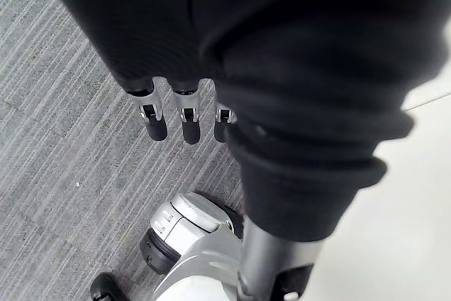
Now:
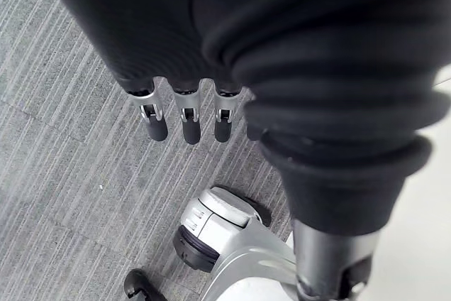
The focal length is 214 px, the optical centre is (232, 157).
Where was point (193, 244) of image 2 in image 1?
[159, 248]
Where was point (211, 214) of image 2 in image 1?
[181, 217]
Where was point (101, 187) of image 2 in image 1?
[77, 184]
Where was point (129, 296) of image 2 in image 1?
[94, 300]
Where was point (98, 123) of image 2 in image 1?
[82, 119]
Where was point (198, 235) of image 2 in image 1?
[165, 238]
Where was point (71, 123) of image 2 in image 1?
[54, 117]
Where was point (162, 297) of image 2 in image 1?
out of view
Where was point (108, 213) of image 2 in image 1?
[82, 212]
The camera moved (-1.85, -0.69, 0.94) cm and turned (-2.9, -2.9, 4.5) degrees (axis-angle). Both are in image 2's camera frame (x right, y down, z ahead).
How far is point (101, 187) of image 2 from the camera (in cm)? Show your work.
Match in image 1: (77, 184)
Lens distortion: small
With the camera's turn undone = (77, 184) rotated by (2.9, 2.9, -4.5) degrees = (96, 183)
Shift in x = 96 − 101 = -5 px, too small to triangulate
Estimated depth ≈ 56.2 cm
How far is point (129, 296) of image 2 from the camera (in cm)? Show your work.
Match in image 1: (94, 300)
Lens distortion: small
With the camera's turn undone = (94, 300) rotated by (2.9, 2.9, -4.5) degrees = (123, 290)
Shift in x = 123 − 129 = -6 px, too small to triangulate
Estimated depth ≈ 54.6 cm
